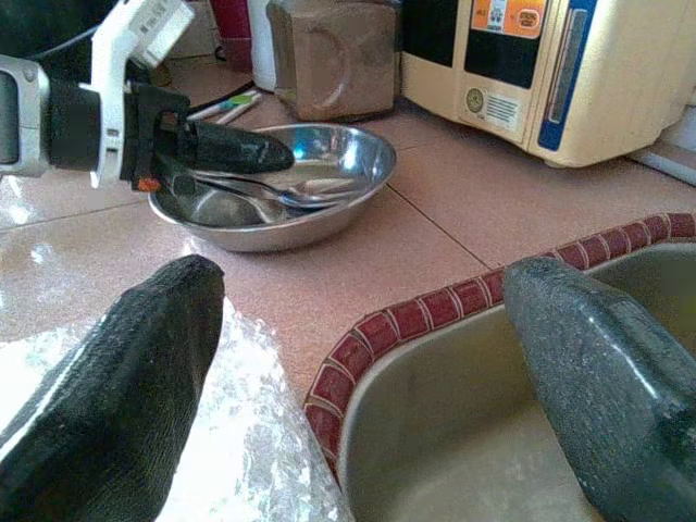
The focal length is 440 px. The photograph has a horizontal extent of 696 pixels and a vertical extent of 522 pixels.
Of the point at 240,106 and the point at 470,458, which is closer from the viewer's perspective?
the point at 470,458

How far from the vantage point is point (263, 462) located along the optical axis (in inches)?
4.78

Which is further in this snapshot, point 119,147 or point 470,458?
point 470,458

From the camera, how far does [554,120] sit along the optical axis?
30.2 cm

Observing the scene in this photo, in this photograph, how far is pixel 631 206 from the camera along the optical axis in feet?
0.996

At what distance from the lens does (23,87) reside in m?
0.207

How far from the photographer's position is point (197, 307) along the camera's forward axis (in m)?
0.083

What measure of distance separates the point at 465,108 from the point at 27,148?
314mm

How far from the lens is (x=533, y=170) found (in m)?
0.352

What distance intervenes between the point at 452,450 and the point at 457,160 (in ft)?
0.757

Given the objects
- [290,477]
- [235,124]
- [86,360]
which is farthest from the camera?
[235,124]

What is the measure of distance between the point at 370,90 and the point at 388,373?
310mm

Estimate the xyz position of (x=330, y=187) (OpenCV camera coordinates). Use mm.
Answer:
(-11, -49, 317)

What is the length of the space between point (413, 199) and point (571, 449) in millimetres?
260

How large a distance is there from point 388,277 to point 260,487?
150mm

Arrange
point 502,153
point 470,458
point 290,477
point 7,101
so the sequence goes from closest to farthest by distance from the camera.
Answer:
point 290,477
point 7,101
point 470,458
point 502,153

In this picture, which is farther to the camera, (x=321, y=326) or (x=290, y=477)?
(x=321, y=326)

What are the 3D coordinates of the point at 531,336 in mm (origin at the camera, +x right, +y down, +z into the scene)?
(37, 16, 86)

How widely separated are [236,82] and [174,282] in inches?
23.18

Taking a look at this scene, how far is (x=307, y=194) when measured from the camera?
0.308 m

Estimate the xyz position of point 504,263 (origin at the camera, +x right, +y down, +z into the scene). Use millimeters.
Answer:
(95, 5, 257)

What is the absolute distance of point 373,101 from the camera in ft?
1.445

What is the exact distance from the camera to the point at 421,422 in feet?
0.865
